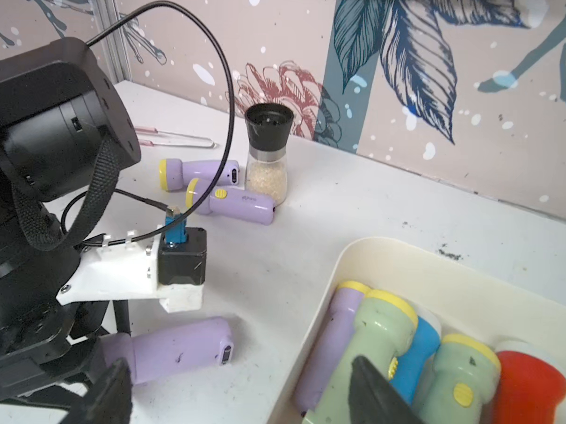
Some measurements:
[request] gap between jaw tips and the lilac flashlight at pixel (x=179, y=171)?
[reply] Roughly 39.3 centimetres.
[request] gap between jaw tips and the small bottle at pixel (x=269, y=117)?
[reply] Roughly 34.8 centimetres.
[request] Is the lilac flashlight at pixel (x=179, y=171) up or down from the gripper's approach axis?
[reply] Down.
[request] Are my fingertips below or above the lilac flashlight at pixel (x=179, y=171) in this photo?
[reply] Below.
